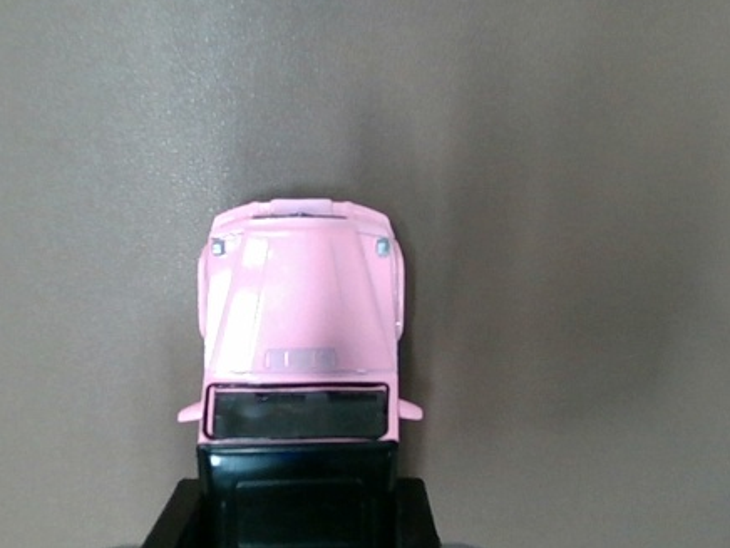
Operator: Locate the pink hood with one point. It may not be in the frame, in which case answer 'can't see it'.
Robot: 302,319
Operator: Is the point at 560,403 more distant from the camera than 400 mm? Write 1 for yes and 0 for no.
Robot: 0
